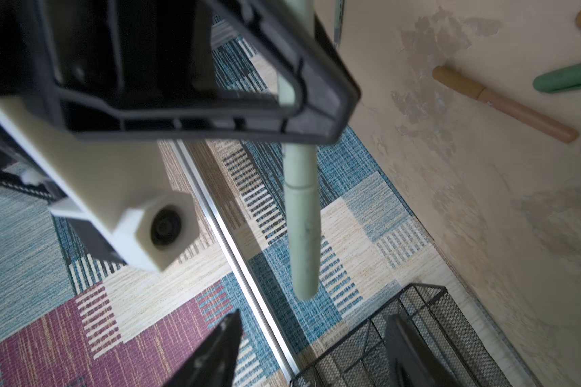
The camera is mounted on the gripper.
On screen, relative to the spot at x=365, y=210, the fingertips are lower.
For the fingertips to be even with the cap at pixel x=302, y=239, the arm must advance 1.0cm.
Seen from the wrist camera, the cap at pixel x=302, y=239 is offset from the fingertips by 0.3cm to the left.
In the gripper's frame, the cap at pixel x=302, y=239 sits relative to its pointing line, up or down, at 3.5cm up.
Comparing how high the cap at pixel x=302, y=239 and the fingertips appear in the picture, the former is higher.
